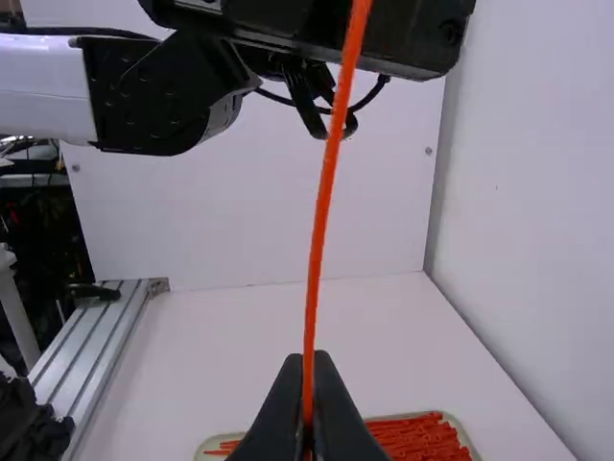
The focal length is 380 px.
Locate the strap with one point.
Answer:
[330,182]

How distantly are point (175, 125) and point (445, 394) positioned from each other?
0.586 metres

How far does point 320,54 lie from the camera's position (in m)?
0.109

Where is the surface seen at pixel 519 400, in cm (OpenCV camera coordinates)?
(33.4, 26.1, 58.9)

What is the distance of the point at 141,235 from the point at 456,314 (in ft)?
2.271

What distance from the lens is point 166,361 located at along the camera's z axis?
664 mm

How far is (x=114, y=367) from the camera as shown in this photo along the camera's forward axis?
63.5 cm

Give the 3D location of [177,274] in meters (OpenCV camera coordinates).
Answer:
(-0.297, 0.090, 0.858)

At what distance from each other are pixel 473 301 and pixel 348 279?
0.285 meters

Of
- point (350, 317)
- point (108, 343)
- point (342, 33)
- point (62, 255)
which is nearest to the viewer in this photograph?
point (342, 33)

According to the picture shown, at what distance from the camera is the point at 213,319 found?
0.776 m

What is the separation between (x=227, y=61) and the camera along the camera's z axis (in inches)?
7.35

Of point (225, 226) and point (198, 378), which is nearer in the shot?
point (198, 378)

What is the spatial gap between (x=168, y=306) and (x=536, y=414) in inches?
27.81

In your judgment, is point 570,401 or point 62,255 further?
point 62,255

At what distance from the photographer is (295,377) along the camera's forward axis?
0.078 metres

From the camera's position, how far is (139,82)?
0.182m

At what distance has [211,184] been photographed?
786mm
